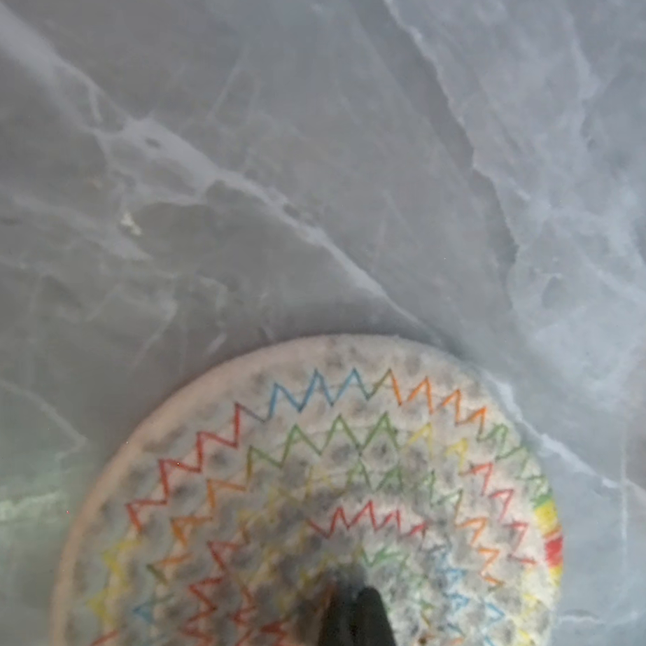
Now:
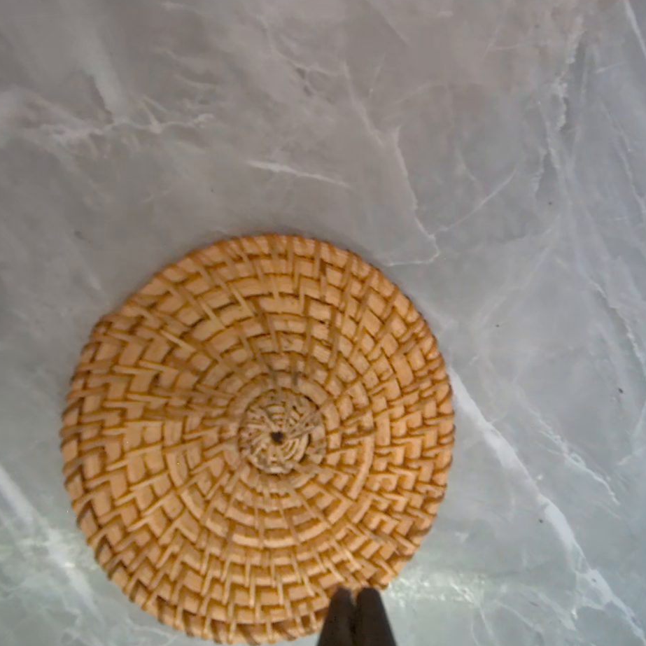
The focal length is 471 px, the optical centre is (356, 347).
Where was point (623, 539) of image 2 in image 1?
[196, 35]
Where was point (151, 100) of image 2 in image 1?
out of view
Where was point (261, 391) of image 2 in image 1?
out of view
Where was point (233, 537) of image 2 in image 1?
out of view
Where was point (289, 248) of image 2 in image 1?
out of view
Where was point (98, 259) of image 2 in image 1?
out of view
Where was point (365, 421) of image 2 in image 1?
out of view
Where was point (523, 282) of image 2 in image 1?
out of view
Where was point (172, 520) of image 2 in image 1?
out of view
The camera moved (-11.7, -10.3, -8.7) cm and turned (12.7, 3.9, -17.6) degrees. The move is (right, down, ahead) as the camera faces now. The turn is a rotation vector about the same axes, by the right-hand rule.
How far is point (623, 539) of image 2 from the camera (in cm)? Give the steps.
Match in image 1: (196, 35)
Lens distortion: small, but non-square pixels can throw off triangulation
Estimated depth ≈ 17.3 cm
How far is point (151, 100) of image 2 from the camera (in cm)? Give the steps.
Match in image 1: out of view, so can't triangulate
Estimated depth ≈ 12.3 cm
